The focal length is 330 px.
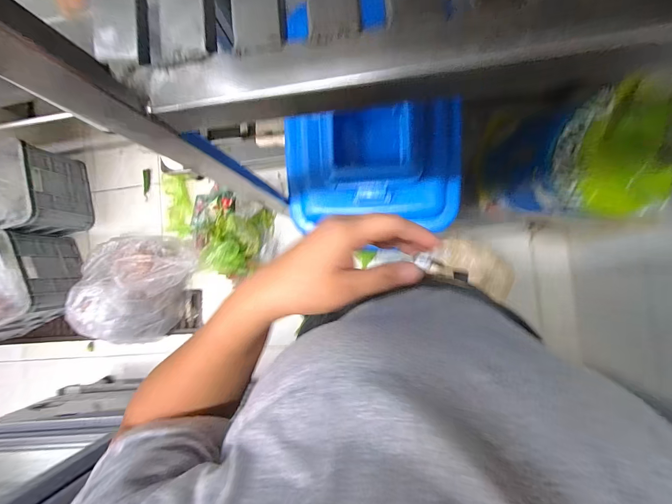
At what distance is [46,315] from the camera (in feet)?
4.881

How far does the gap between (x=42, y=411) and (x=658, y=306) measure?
203.7 cm

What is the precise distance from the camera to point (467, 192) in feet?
3.770

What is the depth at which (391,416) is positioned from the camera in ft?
0.553

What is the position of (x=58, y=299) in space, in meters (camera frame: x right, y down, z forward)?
(-1.275, 0.216, 1.495)

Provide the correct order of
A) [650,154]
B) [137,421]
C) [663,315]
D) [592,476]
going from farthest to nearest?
1. [663,315]
2. [650,154]
3. [137,421]
4. [592,476]

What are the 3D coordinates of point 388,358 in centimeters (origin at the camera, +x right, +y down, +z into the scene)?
(3.2, 6.4, 19.7)

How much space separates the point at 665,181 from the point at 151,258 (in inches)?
63.15

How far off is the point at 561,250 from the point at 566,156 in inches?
29.85

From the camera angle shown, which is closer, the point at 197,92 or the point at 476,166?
the point at 197,92

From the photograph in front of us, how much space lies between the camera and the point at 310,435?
170mm

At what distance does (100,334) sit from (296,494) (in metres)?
1.614

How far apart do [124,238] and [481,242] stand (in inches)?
58.84

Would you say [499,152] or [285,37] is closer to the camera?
[285,37]

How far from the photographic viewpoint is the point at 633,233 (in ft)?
3.297

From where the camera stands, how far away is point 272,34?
0.240m

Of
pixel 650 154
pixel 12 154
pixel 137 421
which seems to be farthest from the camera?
pixel 12 154

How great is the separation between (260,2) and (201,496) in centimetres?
31.3

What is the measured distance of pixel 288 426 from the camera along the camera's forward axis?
174mm

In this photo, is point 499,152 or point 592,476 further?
point 499,152

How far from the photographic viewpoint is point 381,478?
15.5cm

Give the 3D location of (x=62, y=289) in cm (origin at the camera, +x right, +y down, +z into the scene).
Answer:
(-123.3, 17.0, 146.3)

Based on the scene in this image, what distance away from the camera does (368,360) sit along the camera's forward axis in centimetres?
19.1
